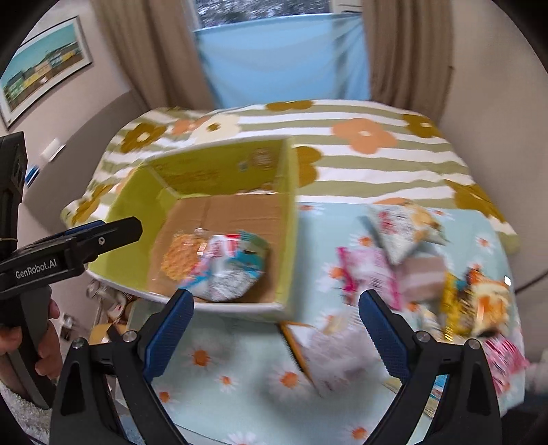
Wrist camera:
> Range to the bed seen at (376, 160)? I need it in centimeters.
67
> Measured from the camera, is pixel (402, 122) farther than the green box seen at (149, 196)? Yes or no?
yes
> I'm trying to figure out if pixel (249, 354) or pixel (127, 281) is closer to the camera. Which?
pixel (249, 354)
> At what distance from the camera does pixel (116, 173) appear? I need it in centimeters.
79
